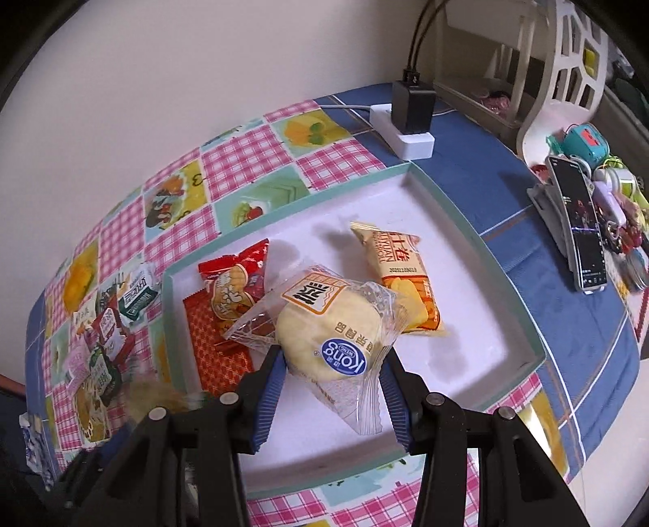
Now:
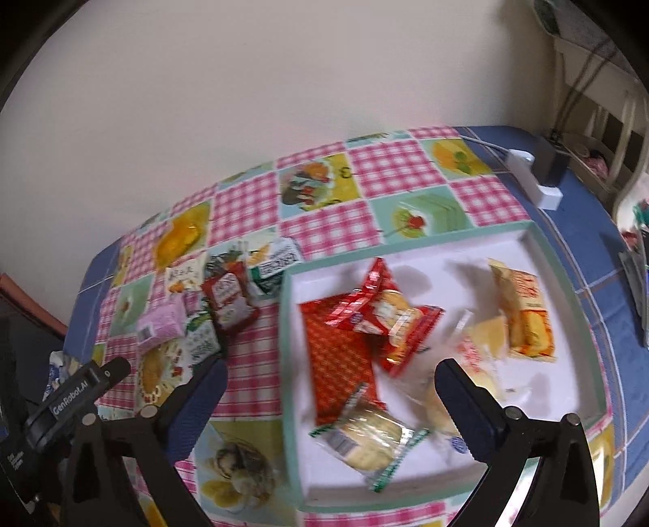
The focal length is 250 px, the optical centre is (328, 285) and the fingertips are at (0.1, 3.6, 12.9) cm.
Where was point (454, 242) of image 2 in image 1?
[274, 223]
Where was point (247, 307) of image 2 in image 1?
[121, 336]
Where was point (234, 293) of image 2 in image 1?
[112, 325]
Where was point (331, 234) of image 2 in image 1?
[180, 248]
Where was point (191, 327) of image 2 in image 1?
[92, 364]
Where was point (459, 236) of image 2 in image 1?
[280, 215]
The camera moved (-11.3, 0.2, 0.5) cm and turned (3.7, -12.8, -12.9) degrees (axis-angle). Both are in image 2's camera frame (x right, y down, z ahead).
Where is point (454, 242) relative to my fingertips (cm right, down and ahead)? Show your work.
Same point in image 1: (274, 223)
Lens distortion: too large to triangulate
Depth ≈ 24.2 cm
Right of the camera ≈ 13.5 cm
Down from the camera ≈ -4.7 cm
From the fingertips = (right, down, depth) - fingertips = (13.5, -4.7, 24.2) - (0.1, 3.6, 12.9) = (13.4, -8.3, 11.3) cm
Would closing now pinch that exact spot? no
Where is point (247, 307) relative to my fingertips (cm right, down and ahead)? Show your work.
Same point in image 1: (121, 336)
Lens distortion: too large to triangulate
Depth ≈ 25.7 cm
Right of the camera ≈ -8.7 cm
Down from the camera ≈ 2.3 cm
From the fingertips = (right, down, depth) - fingertips = (-8.7, 2.3, 25.7) - (0.1, 3.6, 12.9) = (-8.8, -1.3, 12.8) cm
Would closing now pinch that exact spot? no
